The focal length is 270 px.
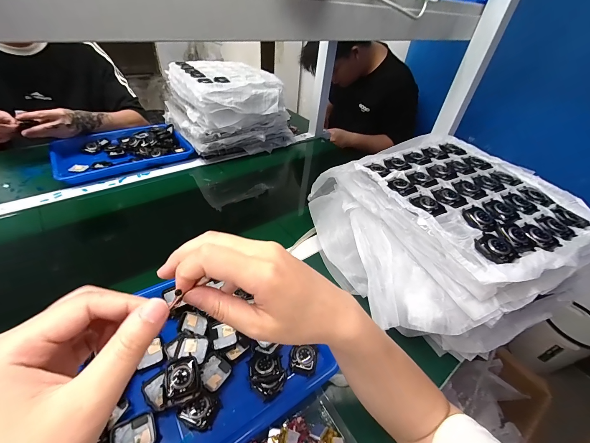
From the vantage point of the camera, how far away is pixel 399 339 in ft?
1.405

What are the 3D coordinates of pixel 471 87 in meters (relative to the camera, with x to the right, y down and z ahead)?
(0.353, -0.267, 0.544)

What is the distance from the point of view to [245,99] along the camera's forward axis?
0.735m

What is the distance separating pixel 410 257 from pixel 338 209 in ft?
0.541

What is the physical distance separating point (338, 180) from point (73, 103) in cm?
92.8

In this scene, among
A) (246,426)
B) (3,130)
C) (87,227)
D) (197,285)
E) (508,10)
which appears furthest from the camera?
(87,227)

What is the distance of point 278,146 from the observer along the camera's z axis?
2.806ft

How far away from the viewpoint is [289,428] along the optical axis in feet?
1.019

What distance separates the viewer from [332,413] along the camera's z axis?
33.8 centimetres

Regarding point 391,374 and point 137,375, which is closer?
point 391,374

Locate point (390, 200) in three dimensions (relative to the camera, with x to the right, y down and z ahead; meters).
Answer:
(0.144, -0.032, 0.410)

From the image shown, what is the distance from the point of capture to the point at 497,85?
2.343 feet

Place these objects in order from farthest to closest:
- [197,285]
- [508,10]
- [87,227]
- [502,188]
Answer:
[87,227]
[508,10]
[502,188]
[197,285]

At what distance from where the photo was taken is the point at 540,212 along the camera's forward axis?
0.391m

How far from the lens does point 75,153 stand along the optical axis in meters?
0.754

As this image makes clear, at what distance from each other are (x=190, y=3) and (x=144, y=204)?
3.031ft

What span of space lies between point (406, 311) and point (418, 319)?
1.8cm

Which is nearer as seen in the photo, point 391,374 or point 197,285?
point 197,285

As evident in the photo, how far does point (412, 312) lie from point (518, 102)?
644 millimetres

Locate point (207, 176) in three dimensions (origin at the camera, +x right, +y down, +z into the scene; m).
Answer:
(-0.258, -0.132, 0.802)

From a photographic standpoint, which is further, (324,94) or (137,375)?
(324,94)

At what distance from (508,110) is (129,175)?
0.997 meters

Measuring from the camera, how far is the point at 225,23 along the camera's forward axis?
0.471 meters
